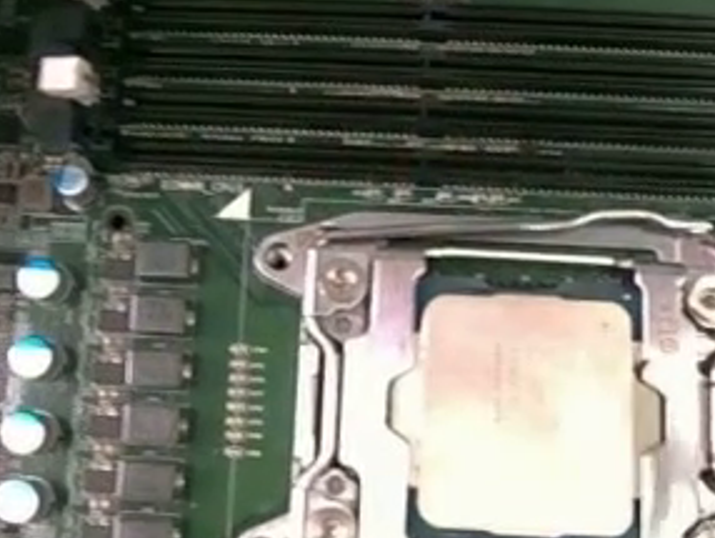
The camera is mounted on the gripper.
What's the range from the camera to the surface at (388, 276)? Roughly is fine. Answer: ~7 inches
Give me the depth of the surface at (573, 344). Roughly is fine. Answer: ~7 inches
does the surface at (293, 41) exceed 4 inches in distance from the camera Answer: Yes
